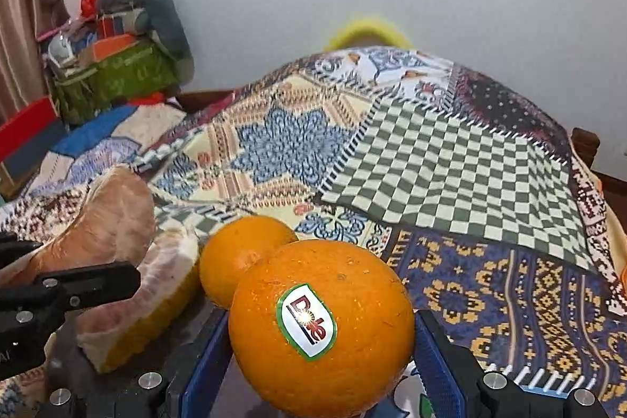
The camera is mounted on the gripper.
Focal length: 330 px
| the Dole sticker major axis length | 2.1 centimeters. |
| distance camera to the Dole sticker | 8.9 centimeters. |
| the Dole sticker breadth | 1.5 centimeters. |
